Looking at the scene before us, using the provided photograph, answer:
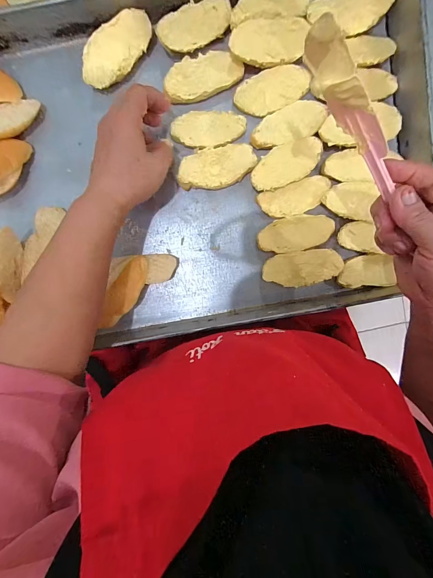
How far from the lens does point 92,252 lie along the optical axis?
0.264m

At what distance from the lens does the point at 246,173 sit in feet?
1.139

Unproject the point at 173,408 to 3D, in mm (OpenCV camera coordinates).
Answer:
(-30, 84, 203)

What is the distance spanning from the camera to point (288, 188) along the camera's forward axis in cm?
34.9

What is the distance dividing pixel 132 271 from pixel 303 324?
236 millimetres

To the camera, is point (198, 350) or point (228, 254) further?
point (228, 254)

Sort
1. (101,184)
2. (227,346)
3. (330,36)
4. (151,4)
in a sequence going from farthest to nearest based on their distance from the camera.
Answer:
1. (151,4)
2. (101,184)
3. (227,346)
4. (330,36)

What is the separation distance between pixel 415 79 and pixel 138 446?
433 millimetres

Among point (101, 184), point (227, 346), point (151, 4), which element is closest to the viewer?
point (227, 346)

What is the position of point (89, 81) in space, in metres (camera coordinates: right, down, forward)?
(-0.142, -0.234, 0.325)

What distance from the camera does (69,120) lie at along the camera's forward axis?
0.350 metres

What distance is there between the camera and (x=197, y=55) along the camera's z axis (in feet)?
1.101

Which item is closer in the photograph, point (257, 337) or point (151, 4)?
point (257, 337)

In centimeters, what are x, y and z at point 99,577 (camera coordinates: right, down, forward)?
(-4.8, 11.9, 11.9)

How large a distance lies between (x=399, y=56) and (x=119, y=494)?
0.481m

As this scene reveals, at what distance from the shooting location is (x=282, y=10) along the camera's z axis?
315mm

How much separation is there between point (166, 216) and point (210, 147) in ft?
0.321

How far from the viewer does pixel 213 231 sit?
0.368 metres

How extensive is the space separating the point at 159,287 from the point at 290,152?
0.741 feet

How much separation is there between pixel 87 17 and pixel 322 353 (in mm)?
421

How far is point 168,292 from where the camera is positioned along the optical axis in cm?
37.8

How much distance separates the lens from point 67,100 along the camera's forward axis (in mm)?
347

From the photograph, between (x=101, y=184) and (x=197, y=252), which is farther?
(x=197, y=252)
